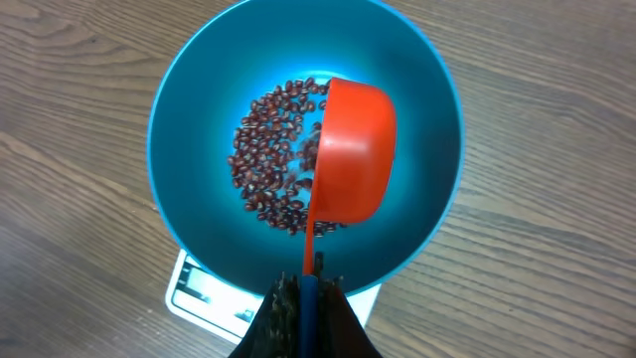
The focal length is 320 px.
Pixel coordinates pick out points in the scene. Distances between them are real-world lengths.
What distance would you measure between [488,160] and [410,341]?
0.153m

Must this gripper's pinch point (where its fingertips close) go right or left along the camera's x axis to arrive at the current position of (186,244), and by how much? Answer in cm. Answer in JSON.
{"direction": "left", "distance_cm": 6.8}

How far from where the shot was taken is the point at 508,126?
252 mm

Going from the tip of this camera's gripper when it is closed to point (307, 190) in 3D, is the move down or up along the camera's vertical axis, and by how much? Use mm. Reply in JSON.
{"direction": "up", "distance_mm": 26}

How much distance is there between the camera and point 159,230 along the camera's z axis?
279 mm

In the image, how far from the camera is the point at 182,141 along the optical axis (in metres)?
0.197

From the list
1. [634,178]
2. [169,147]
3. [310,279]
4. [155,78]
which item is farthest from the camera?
[155,78]

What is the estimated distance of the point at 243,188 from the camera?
0.752 feet

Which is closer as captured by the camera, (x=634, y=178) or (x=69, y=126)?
(x=634, y=178)

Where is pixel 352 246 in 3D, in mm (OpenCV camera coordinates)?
(24, 45, 211)

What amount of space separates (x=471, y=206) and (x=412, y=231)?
101 mm

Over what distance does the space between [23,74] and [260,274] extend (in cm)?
32.4

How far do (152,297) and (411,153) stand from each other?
9.59 inches

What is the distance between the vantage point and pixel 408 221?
18.9 cm

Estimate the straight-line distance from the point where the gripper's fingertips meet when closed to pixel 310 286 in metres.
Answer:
0.014

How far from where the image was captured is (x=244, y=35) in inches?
7.56

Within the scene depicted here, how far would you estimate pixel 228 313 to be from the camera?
24.8 centimetres

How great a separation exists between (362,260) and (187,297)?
0.150 metres

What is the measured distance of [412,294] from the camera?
24.9cm

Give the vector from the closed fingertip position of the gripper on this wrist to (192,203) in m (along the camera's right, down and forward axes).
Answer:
(-0.074, -0.019, 0.100)

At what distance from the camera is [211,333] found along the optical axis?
0.266 meters

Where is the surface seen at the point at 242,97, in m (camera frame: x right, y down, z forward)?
(-0.051, -0.056, 0.227)

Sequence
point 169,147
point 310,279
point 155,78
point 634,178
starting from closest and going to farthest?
point 310,279 → point 169,147 → point 634,178 → point 155,78

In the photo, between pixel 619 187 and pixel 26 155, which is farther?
pixel 26 155

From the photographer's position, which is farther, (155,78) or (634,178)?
(155,78)

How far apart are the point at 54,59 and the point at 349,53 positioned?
0.293 metres

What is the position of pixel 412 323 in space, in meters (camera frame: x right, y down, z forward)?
(0.075, 0.113, 0.247)
